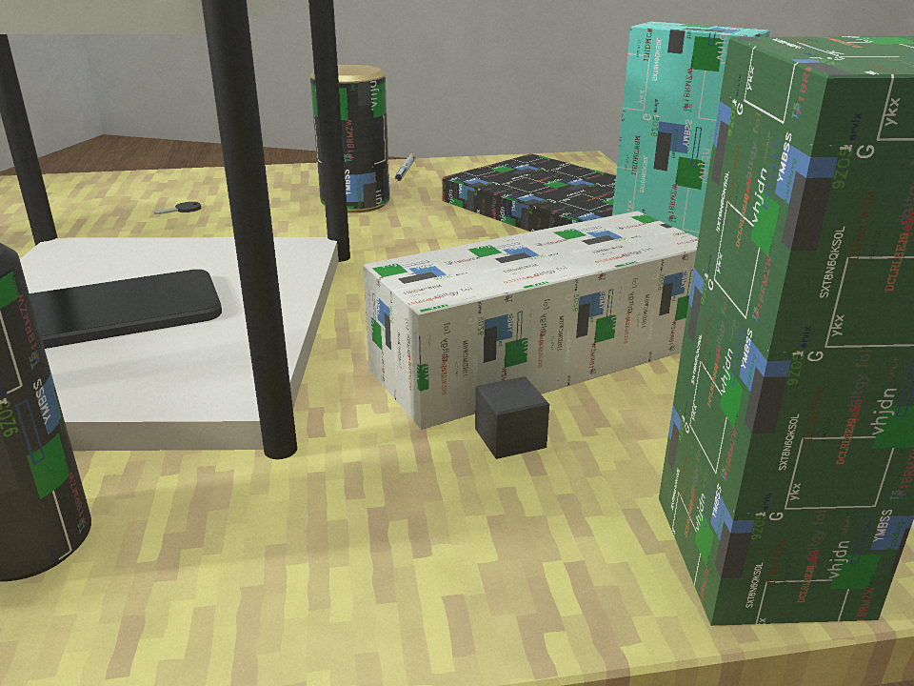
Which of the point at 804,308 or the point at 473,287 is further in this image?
the point at 473,287

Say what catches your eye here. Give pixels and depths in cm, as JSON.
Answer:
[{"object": "key", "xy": [181, 208], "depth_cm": 73.9}]

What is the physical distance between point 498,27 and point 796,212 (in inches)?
126.79

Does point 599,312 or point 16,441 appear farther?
point 599,312

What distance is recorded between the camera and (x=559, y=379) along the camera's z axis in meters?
0.459

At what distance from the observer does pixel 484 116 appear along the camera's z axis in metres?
3.387

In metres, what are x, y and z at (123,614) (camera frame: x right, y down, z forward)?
(-0.132, 0.107, 0.314)

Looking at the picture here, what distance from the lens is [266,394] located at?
38.5 cm

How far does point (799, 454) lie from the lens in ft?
0.889

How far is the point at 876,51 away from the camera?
0.813 ft

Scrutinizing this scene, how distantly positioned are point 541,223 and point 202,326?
310 millimetres

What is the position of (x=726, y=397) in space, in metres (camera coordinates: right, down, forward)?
(0.097, 0.020, 0.287)

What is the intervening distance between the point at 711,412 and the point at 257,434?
225mm

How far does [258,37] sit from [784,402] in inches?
143.49

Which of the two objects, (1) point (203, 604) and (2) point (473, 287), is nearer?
(1) point (203, 604)

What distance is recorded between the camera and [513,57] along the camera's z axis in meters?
3.244

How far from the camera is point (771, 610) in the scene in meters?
0.306

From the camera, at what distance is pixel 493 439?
40.0cm
